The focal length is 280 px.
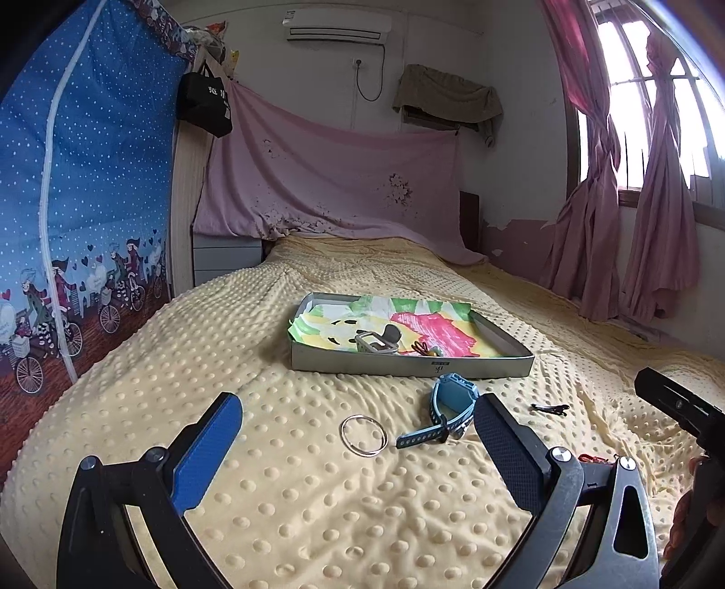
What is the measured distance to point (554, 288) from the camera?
3.578ft

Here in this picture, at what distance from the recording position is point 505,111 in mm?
1400

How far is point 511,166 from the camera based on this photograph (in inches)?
58.43

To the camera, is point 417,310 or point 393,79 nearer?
point 417,310

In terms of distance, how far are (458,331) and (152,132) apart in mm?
1235

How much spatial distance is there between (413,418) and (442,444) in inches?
1.69

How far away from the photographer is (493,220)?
5.862ft

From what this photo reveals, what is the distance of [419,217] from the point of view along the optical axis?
5.918 feet

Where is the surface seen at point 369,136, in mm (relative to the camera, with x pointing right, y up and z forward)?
(81, 1252, 1661)

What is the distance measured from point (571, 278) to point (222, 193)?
185.2 cm

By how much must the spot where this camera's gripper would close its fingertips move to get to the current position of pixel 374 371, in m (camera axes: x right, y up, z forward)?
(0.020, -0.032, 0.201)

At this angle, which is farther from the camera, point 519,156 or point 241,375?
point 519,156

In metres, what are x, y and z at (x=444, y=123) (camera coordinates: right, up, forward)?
(0.654, 1.453, 1.667)

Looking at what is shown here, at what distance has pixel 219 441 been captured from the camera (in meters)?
0.082

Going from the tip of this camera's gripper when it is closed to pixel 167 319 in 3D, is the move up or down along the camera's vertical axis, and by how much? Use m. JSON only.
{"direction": "up", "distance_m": 0.029}

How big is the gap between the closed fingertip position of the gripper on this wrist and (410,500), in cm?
12.1

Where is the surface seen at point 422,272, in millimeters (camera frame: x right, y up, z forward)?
(254, 174, 1082)

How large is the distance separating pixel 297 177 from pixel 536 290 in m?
1.500

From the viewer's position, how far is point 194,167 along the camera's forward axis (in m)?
1.186

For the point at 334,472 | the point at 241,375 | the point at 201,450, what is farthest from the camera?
the point at 241,375

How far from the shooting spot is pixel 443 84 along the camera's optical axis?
1437 millimetres

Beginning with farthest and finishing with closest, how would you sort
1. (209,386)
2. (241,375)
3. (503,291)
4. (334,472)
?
1. (503,291)
2. (241,375)
3. (209,386)
4. (334,472)

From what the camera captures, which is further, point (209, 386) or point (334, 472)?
point (209, 386)

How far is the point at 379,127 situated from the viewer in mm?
1660

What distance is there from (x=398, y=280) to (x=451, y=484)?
0.787 metres

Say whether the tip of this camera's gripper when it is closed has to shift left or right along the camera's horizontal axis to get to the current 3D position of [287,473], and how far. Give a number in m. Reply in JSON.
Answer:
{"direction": "left", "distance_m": 0.054}

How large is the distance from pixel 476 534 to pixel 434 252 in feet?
5.012
